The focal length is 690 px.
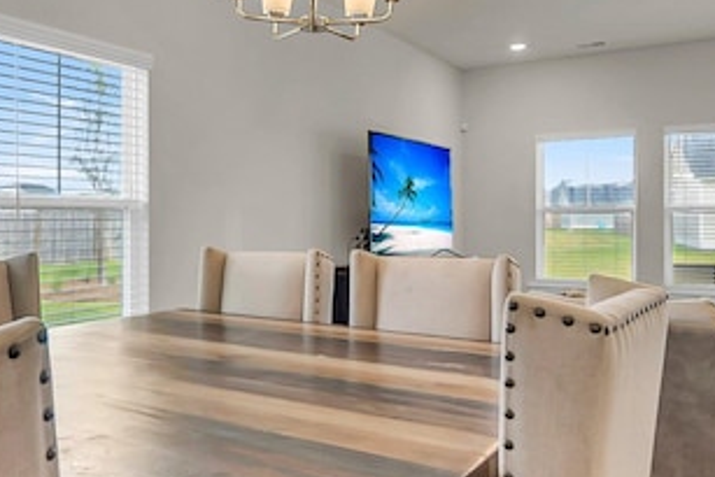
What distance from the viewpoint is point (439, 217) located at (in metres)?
6.30

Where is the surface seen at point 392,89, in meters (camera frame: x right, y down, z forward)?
(0.26, -1.24, 5.78)

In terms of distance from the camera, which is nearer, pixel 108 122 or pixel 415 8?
pixel 108 122

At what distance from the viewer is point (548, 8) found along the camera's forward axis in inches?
206

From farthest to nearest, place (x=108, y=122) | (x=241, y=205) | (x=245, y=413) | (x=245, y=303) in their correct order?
1. (x=241, y=205)
2. (x=108, y=122)
3. (x=245, y=303)
4. (x=245, y=413)

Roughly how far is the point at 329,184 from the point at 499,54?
268cm

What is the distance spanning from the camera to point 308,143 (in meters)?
4.62

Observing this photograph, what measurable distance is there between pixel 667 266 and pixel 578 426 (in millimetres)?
6107

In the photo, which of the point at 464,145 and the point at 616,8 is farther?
the point at 464,145

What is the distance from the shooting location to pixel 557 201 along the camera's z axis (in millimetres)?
7006

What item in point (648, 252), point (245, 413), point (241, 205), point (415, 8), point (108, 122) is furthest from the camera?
point (648, 252)

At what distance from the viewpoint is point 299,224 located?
14.9 feet

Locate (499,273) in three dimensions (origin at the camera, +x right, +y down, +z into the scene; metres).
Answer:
(0.40, 0.10, 2.10)

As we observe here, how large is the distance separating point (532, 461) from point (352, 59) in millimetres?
4515

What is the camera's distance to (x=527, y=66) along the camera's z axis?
275 inches

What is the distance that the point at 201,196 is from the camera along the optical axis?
3623mm

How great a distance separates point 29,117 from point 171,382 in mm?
1798

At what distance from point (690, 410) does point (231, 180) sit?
241 cm

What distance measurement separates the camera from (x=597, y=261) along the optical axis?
690 cm

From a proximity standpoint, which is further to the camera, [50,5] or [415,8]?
[415,8]

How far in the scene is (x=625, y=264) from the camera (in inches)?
266

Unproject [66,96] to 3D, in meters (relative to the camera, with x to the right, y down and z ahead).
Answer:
(-1.30, -0.63, 2.91)

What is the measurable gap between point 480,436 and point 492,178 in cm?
618
